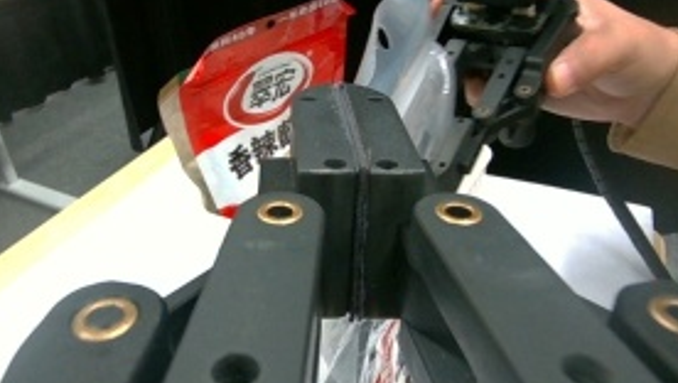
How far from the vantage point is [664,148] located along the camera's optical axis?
33.5 cm

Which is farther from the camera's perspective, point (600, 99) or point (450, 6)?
point (600, 99)

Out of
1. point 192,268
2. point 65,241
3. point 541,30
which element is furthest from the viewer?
point 65,241

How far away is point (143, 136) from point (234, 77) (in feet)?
4.201

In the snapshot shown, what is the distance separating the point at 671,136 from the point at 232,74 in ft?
0.952

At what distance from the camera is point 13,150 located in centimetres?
201.5

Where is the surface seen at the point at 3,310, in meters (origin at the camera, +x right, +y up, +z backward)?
(-0.288, -0.102, -0.443)

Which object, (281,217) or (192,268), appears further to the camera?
(192,268)

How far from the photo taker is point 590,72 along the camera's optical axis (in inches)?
10.79

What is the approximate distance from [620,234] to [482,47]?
0.990 ft

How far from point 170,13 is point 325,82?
1.019 metres

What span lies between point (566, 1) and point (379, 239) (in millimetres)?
237

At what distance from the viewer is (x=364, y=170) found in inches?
3.40

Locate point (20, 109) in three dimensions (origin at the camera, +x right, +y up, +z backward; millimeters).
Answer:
(-1414, 364, -2245)

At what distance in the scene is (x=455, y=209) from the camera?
0.082 m

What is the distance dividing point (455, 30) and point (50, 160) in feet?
6.652

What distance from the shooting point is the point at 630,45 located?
0.953 ft

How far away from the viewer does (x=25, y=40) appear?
7.165ft

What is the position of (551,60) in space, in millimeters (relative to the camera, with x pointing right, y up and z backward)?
(104, 65, -266)

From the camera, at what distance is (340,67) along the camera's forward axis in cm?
47.0

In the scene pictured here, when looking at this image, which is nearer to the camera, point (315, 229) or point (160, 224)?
point (315, 229)

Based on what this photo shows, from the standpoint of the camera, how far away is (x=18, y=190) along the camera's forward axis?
5.706 feet

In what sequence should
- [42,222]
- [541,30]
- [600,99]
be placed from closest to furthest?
[541,30], [600,99], [42,222]
